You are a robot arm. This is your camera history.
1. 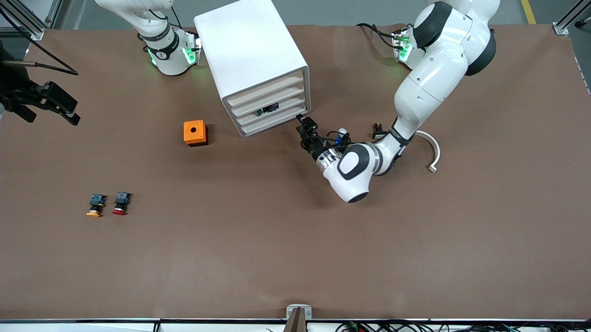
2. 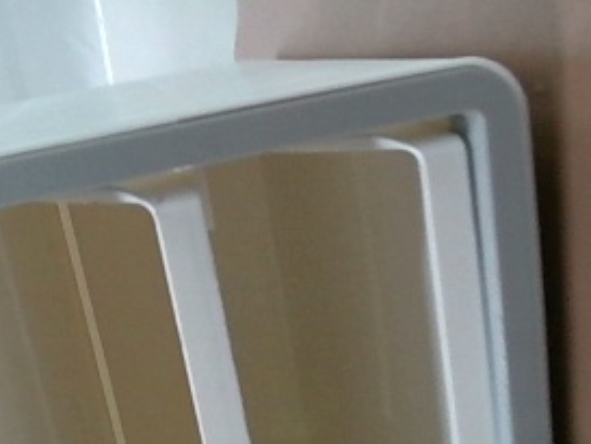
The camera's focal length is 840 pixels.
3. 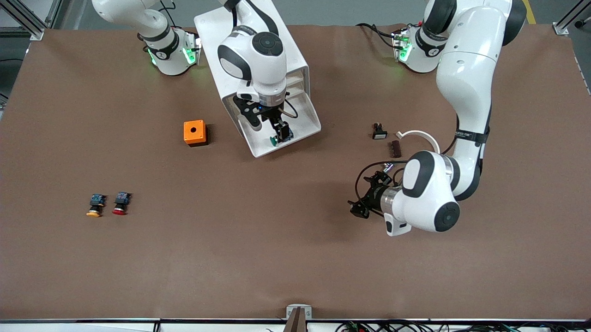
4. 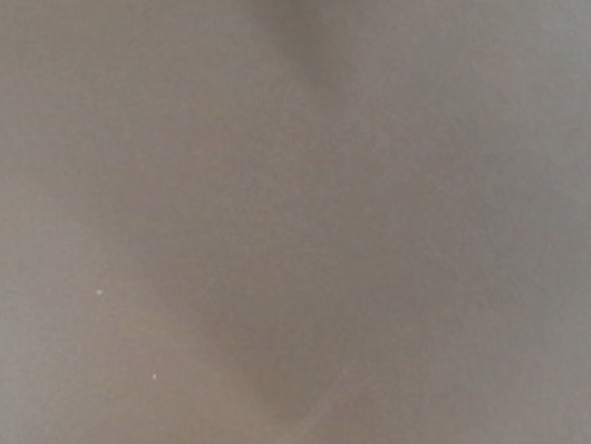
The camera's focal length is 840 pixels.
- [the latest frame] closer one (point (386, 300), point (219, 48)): point (219, 48)
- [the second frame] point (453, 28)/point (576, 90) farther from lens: point (453, 28)
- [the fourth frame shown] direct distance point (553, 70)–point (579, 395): 123 mm
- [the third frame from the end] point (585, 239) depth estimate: 204 mm
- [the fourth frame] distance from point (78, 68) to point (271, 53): 53 mm
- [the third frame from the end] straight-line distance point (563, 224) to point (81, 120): 134 mm
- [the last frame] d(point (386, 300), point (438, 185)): 46 mm
